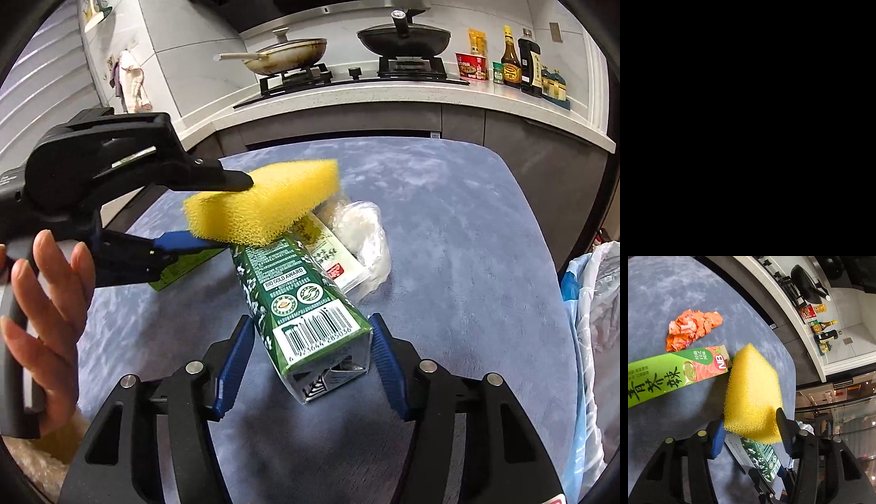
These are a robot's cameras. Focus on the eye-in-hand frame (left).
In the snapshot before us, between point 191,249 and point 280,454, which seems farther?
point 191,249

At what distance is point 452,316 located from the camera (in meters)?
0.134

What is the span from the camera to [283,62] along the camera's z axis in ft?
1.937

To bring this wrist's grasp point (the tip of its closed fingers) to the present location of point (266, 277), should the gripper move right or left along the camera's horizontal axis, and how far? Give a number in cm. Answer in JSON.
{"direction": "left", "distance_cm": 2.4}

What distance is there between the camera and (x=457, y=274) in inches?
6.07

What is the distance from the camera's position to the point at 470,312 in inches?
5.20

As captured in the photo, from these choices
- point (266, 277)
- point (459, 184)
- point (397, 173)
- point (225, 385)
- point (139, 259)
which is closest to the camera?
point (225, 385)

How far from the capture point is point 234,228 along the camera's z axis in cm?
14.4

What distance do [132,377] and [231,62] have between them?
48.74 inches

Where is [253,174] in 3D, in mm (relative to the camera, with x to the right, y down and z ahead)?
(-48, -71, 184)

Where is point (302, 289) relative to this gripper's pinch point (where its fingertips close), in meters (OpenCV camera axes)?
(-0.006, -0.023, -0.016)

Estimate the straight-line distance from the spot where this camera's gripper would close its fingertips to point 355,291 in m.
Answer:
0.052

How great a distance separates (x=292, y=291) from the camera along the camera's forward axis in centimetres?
11.4

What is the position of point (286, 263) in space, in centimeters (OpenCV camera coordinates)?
(-1.3, 0.2, 12.9)

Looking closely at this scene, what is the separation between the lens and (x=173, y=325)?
190mm

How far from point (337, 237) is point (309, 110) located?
0.523m

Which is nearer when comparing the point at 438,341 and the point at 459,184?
the point at 438,341

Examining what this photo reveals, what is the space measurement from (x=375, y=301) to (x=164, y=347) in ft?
0.598

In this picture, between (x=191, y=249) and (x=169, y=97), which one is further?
(x=169, y=97)

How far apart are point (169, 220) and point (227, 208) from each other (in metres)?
0.290

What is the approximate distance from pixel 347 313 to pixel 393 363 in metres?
0.030

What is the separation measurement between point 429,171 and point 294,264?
0.751 feet

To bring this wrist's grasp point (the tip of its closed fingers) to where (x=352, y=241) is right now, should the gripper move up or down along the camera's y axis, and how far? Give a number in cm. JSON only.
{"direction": "up", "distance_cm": 5.1}

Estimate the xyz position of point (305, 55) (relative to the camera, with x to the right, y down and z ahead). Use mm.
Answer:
(-21, -682, 582)

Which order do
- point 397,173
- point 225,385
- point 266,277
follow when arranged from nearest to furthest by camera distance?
point 225,385 < point 266,277 < point 397,173

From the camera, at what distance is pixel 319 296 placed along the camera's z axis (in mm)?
109

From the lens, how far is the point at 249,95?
0.930m
